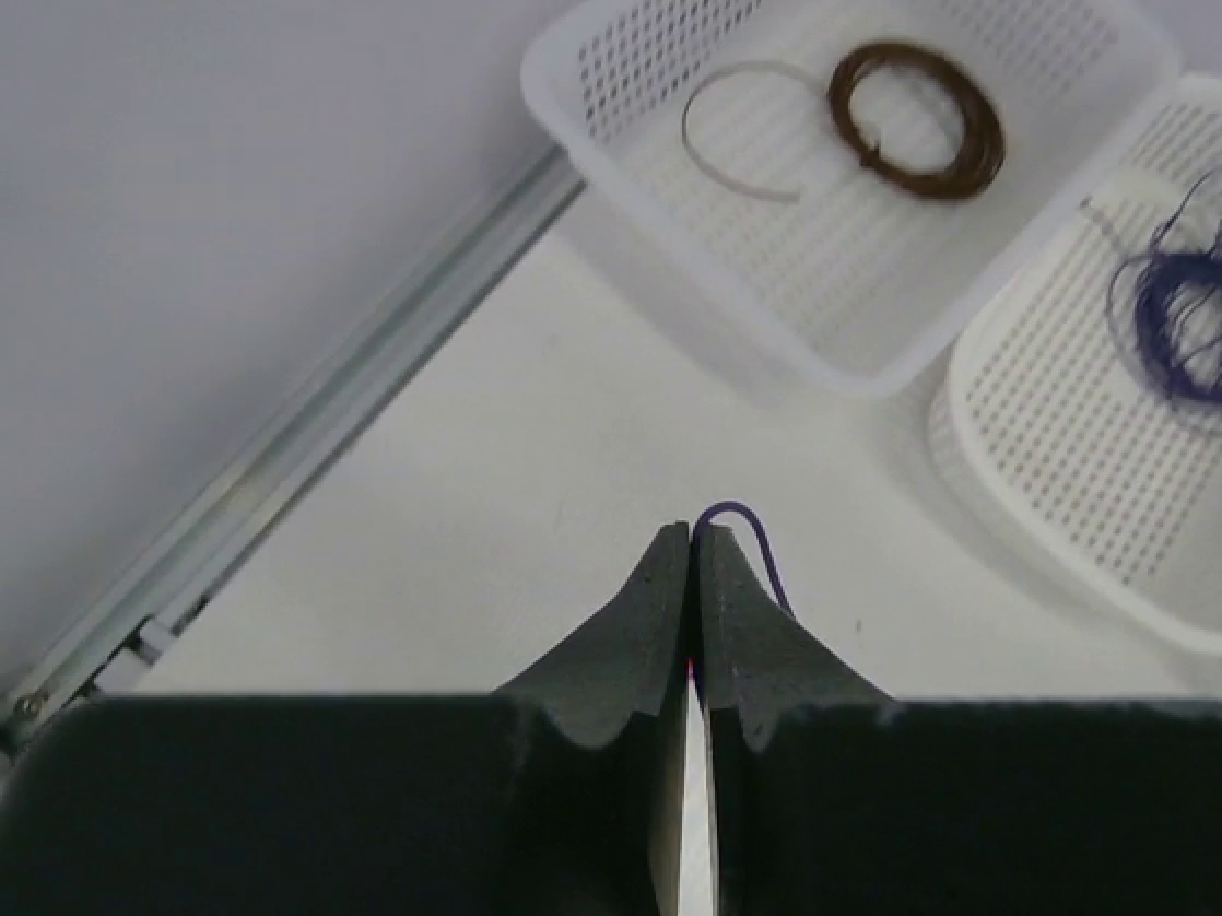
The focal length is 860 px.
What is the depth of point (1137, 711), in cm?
3.3
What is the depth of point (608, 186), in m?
0.435
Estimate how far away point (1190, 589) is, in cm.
53.4
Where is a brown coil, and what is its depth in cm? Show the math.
Location: (973, 167)
Endpoints: (836, 72), (1000, 168)
Span in pixels = √((1000 − 836)² + (168 − 72)²) = 190 px
True span ≈ 13.3 cm
Depth = focal length × true span / span in pixels = 860 × 13.3 / 190 = 60.2 cm
